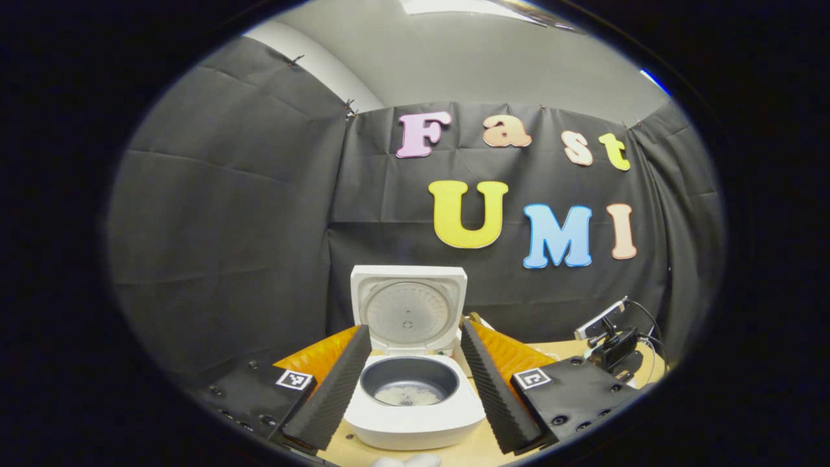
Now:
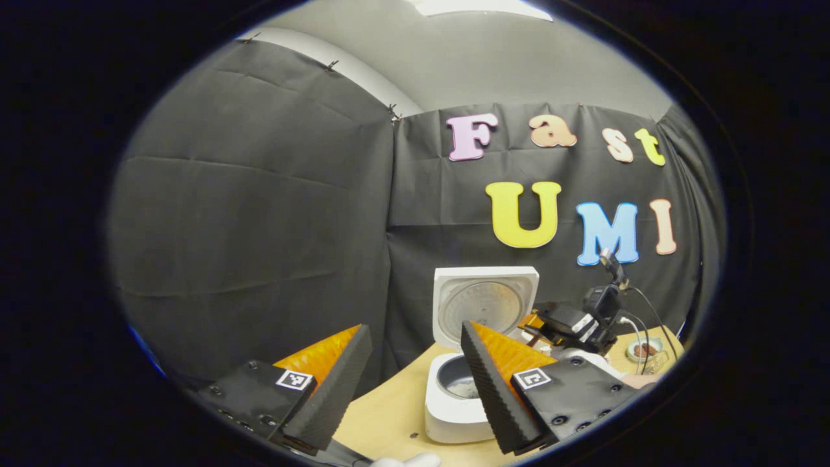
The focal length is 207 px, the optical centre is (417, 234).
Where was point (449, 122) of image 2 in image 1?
[401, 119]
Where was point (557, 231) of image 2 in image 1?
[501, 232]
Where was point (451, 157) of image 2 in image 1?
[398, 154]
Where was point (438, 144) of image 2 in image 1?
[387, 140]
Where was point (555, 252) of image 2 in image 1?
[499, 254]
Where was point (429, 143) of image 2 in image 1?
[378, 139]
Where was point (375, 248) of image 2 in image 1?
[315, 245]
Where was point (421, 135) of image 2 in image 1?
[371, 131]
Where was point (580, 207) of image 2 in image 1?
[527, 209]
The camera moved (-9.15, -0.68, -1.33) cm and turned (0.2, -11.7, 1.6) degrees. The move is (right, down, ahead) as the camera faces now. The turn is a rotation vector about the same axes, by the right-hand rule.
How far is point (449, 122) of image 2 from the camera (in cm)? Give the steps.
Same point in image 1: (401, 119)
Lens distortion: too large to triangulate
Depth ~ 108.9 cm
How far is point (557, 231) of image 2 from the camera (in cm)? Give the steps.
Same point in image 1: (501, 232)
Lens distortion: too large to triangulate
Depth ~ 79.1 cm
